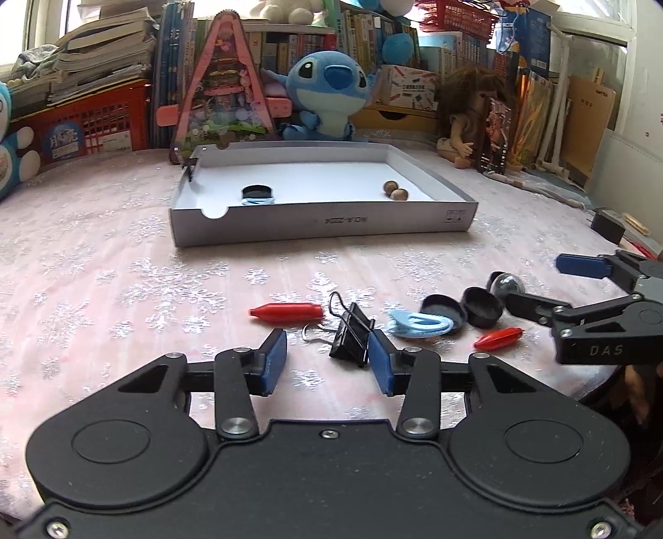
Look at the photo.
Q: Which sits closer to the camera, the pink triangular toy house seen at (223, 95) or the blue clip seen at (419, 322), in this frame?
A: the blue clip
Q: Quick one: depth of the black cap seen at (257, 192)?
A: approx. 32.4 centimeters
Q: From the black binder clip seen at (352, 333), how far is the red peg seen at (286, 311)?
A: approx. 4.4 centimeters
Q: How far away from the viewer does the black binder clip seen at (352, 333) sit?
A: approx. 16.9 centimeters
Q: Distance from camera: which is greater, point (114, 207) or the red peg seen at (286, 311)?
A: point (114, 207)
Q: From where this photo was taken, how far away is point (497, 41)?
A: approx. 64.3 centimeters
